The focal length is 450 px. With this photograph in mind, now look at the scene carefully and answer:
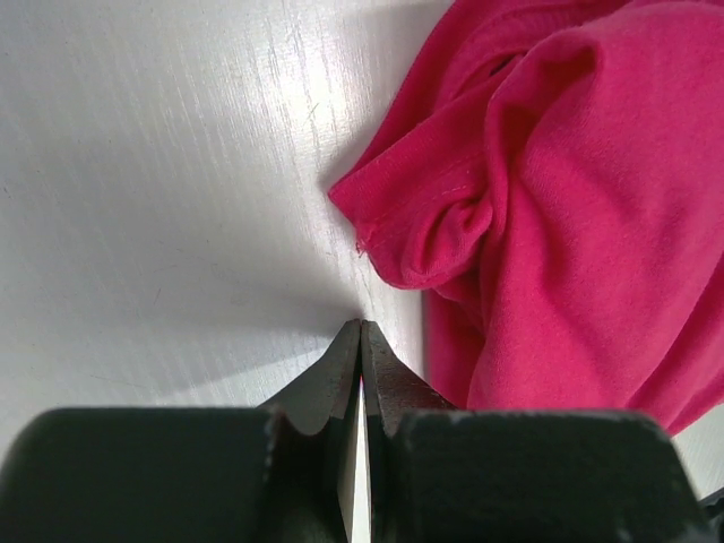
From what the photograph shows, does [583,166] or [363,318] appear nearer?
[583,166]

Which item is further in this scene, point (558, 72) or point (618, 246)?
point (618, 246)

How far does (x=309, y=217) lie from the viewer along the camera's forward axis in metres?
0.126

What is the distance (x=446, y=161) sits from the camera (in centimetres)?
10.2

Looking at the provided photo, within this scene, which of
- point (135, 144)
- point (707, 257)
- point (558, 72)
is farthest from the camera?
point (707, 257)

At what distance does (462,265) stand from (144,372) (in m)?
0.095

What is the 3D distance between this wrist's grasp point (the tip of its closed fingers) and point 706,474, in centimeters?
34.7

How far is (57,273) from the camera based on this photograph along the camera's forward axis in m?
0.108

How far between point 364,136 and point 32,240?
0.086m

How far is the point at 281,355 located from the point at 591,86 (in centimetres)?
11.1

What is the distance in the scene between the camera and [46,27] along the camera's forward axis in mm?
86

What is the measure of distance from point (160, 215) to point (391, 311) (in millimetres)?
78

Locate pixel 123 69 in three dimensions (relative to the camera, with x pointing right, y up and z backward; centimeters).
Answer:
(-5.0, 4.6, -9.4)

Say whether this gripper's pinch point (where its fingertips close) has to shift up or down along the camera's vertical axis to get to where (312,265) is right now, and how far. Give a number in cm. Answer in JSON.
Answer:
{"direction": "up", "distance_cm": 2.2}

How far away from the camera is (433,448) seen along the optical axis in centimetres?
3.0

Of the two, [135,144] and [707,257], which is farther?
[707,257]

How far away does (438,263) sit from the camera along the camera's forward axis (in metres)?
0.104

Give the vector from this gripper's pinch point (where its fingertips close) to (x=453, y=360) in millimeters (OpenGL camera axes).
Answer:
(35, -10, -6)

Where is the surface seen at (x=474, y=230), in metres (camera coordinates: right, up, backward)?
(0.026, 0.012, -0.099)

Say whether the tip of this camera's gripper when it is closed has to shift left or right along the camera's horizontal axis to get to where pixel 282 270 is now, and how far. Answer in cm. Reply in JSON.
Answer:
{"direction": "left", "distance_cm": 2.0}

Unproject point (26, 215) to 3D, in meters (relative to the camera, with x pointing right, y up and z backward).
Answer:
(-0.075, 0.016, -0.100)

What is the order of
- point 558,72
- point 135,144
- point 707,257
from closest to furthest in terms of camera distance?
point 558,72
point 135,144
point 707,257

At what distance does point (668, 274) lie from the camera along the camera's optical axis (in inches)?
4.78

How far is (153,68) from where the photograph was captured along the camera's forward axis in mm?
95

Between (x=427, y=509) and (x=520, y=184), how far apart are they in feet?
0.268

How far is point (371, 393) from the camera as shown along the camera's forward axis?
87 mm
